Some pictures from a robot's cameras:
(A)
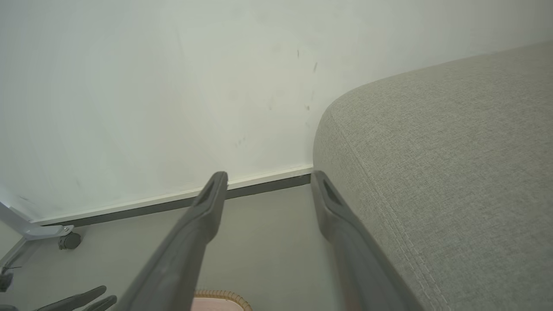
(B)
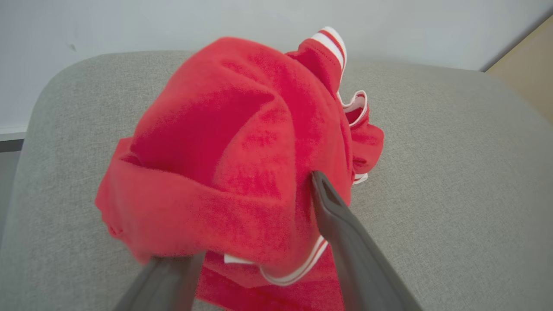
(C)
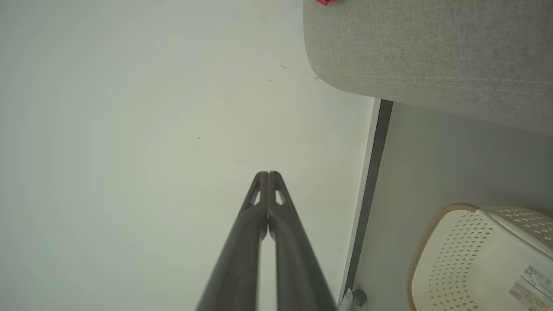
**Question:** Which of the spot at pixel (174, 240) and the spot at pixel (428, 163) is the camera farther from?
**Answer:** the spot at pixel (174, 240)

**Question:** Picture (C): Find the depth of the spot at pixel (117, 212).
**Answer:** 68.1 cm

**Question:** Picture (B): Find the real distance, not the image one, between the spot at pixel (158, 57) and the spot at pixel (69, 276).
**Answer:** 18.4 cm

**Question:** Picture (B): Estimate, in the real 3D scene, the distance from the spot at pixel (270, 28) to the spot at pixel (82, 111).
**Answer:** 34.5 cm

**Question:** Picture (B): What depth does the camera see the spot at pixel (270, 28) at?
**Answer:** 38.6 cm

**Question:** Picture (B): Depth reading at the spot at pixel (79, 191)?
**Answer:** 13.1 cm

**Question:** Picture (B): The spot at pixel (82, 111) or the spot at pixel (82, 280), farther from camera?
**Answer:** the spot at pixel (82, 111)

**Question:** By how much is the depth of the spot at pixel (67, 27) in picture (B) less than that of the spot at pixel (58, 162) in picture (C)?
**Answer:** 27.1 cm

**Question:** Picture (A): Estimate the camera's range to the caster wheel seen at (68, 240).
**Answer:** 70.6 cm

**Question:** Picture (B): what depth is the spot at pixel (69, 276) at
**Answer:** 11.2 cm

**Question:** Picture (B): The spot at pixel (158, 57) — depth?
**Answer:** 19.3 cm

